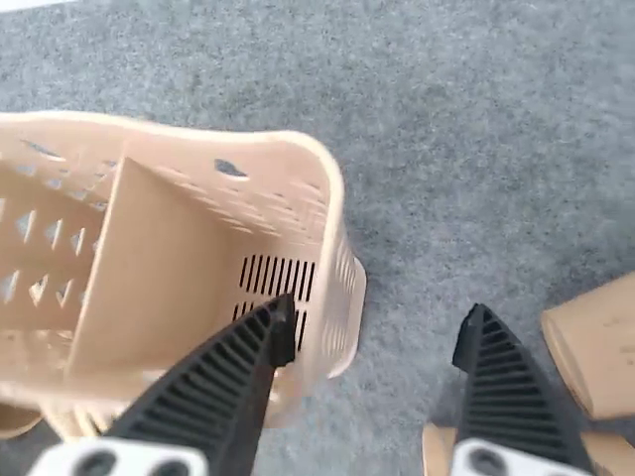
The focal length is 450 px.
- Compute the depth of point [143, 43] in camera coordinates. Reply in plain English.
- Point [143, 43] has a depth from the camera of 31.9 cm.
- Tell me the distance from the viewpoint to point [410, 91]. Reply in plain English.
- Point [410, 91] has a depth from the camera of 28.1 cm.
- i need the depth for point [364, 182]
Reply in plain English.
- In this image, the depth of point [364, 182] is roughly 27.5 cm.
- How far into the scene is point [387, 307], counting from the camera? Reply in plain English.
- Looking through the camera, point [387, 307] is about 25.9 cm away.
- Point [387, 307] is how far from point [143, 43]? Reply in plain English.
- In the real scene, point [143, 43] and point [387, 307] are separated by 25.1 cm, point to point.
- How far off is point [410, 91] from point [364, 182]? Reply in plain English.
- distance from point [364, 182] to point [410, 91] is roughly 6.5 cm
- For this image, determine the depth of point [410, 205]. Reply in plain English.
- Point [410, 205] has a depth from the camera of 26.8 cm.
